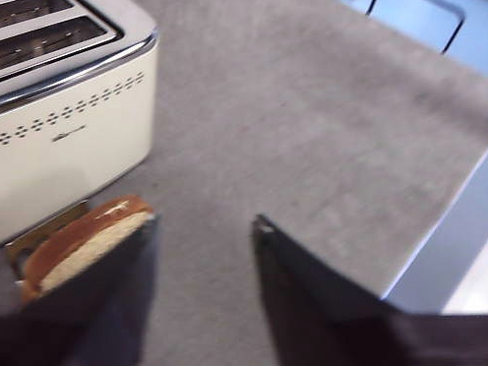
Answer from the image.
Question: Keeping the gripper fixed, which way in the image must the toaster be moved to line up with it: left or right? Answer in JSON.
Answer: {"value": "right"}

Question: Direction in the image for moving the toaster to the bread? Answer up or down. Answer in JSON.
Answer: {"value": "down"}

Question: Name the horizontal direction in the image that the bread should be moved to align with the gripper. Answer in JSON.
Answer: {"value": "right"}

